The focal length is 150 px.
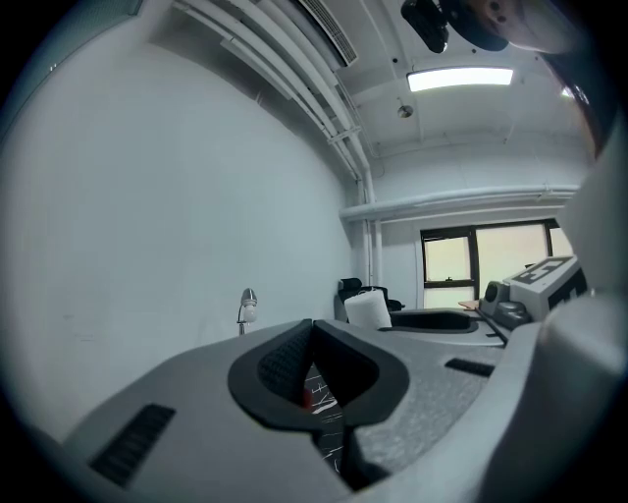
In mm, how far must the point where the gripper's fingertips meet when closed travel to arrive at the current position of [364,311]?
47

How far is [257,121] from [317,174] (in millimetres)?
1029

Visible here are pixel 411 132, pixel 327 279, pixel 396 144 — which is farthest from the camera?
pixel 396 144

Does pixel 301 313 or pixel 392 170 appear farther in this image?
pixel 392 170

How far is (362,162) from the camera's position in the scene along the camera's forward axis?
7.203 ft

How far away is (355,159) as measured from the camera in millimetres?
2288

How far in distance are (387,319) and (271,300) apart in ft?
3.490

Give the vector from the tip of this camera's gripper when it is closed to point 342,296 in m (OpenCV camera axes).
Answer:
(0.376, 0.555, 1.734)

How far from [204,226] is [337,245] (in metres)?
1.742

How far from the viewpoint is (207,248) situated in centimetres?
73.1

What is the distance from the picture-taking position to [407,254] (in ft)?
7.100

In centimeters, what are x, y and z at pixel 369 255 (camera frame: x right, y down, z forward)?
(91.4, 10.8, 231.6)

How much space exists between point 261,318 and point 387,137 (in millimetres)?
3587

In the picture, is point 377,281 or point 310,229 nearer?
point 310,229

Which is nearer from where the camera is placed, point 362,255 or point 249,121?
point 249,121

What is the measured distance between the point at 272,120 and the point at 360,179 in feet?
6.254

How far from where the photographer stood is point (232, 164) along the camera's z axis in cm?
87.3

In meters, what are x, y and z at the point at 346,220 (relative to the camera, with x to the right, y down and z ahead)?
(0.595, -0.511, 2.554)

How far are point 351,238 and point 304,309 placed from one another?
171.1 cm

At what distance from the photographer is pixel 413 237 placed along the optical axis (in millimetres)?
2174

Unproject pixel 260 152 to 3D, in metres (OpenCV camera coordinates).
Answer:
(-0.450, -0.825, 1.091)

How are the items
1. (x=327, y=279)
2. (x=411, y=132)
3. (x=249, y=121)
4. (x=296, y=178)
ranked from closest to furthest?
(x=249, y=121) < (x=296, y=178) < (x=327, y=279) < (x=411, y=132)

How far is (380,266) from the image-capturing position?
217.1 centimetres

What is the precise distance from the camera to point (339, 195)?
247.1cm

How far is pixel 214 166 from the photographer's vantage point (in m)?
0.768

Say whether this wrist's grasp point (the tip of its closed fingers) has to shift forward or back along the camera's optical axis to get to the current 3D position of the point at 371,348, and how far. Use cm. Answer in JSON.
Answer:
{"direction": "back", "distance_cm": 4.7}

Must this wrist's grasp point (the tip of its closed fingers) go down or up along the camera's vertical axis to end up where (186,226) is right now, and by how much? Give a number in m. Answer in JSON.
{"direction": "up", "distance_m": 0.175}
